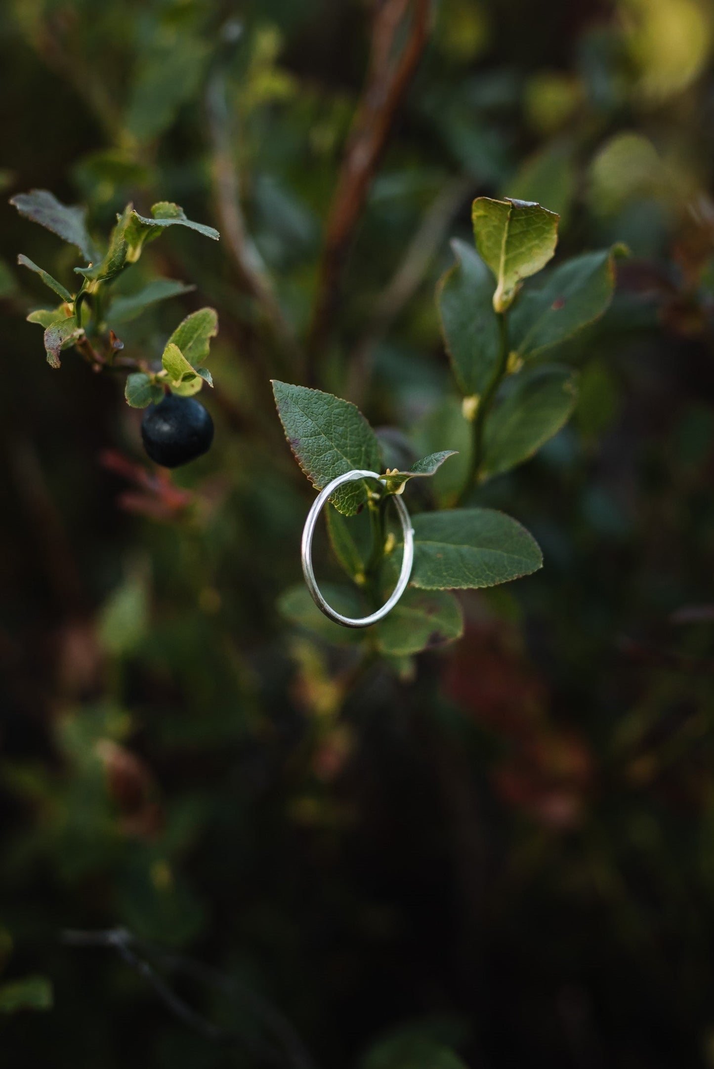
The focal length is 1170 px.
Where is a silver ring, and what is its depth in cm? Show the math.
Pixel: (309, 553)
Edges: (345, 472), (362, 627)
Apparent size = sqrt((362 - 345)^2 + (627 - 472)^2) = 156 px
Real size: about 1.8 cm
Distance = focal length * real size / apparent size = 1170 * 1.8 / 156 = 13.5 cm
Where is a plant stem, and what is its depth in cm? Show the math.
Pixel: (487, 406)
Edges: (462, 503), (505, 314)
Apparent size = sqrt((505 - 462)^2 + (503 - 314)^2) = 194 px
Real size: about 2.6 cm
Distance = focal length * real size / apparent size = 1170 * 2.6 / 194 = 15.7 cm
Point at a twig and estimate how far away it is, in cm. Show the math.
Pixel: (235, 214)
Edges: (210, 79), (293, 353)
Apparent size = sqrt((293 - 210)^2 + (353 - 79)^2) = 286 px
Real size: about 5.6 cm
Distance = focal length * real size / apparent size = 1170 * 5.6 / 286 = 22.9 cm
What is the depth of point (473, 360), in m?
0.162
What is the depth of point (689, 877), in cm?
26.7
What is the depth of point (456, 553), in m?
0.142
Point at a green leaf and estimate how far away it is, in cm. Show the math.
Pixel: (469, 320)
Edges: (462, 242), (476, 393)
Apparent size = sqrt((476 - 462)^2 + (393 - 242)^2) = 152 px
Real size: about 2.1 cm
Distance = focal length * real size / apparent size = 1170 * 2.1 / 152 = 16.2 cm
